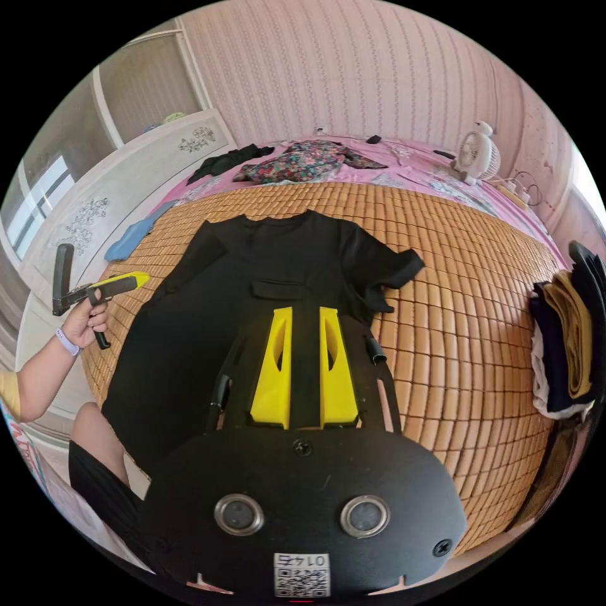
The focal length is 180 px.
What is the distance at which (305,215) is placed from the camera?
372 mm

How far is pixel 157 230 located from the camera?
583mm

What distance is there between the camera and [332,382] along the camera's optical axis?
0.069m

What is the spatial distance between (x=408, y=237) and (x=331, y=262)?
0.179 meters

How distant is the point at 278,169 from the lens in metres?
0.512

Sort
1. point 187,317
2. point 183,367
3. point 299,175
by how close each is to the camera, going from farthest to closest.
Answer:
1. point 299,175
2. point 187,317
3. point 183,367

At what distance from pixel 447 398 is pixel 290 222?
1.410 ft

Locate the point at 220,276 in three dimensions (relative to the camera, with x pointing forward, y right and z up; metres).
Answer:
(0.319, -0.160, 0.063)

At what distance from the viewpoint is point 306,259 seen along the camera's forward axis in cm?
30.8

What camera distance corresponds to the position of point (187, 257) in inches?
14.76

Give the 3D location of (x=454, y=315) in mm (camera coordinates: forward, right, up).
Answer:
(215, 235, -11)

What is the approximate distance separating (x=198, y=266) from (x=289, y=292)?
0.749ft

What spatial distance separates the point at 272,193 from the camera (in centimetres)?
50.2

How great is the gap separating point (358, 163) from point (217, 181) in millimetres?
724

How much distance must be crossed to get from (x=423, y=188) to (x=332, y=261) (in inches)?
18.68

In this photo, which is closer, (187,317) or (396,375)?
(396,375)

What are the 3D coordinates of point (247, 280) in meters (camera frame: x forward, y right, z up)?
(0.304, -0.100, 0.050)

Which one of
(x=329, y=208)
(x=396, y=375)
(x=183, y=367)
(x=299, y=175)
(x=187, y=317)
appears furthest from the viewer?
(x=299, y=175)

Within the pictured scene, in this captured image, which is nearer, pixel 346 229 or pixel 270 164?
pixel 346 229

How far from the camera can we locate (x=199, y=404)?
0.669 feet

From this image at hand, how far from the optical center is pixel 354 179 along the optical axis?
1.537 ft

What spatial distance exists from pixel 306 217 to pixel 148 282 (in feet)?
1.553

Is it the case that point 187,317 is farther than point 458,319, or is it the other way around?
point 187,317
